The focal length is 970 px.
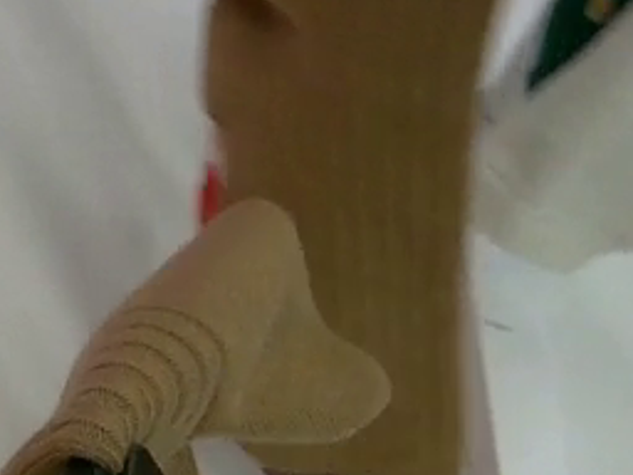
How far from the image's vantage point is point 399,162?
22.0 centimetres

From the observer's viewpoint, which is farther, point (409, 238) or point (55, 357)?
point (55, 357)

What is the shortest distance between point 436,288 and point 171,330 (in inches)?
4.13

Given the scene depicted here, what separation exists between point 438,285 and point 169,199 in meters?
0.191

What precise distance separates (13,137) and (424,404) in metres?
0.220

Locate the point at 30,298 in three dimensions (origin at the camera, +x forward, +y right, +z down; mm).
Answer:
(358, -108, 22)

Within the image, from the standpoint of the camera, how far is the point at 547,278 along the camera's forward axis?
0.442 m

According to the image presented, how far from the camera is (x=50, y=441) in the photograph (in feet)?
0.423

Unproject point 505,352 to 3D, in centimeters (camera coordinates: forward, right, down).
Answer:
(39.2, 7.2, 4.5)

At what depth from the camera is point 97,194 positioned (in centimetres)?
39.5

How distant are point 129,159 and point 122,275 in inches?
2.28

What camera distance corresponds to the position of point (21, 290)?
35.8 cm

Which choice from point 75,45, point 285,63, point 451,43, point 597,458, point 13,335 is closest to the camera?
point 451,43

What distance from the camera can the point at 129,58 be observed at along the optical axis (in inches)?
17.40

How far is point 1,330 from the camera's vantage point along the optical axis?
0.346 m

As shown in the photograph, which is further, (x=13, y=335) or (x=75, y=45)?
(x=75, y=45)

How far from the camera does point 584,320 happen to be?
437 millimetres

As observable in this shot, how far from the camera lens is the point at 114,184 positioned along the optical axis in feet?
1.314

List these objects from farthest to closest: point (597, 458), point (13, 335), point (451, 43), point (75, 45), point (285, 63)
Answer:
point (75, 45)
point (597, 458)
point (13, 335)
point (285, 63)
point (451, 43)

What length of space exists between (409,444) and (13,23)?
271 millimetres

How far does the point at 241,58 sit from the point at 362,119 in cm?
3.6

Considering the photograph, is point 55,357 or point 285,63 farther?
point 55,357

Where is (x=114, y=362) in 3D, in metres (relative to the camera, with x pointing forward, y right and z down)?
(0.140, -0.029, 0.018)
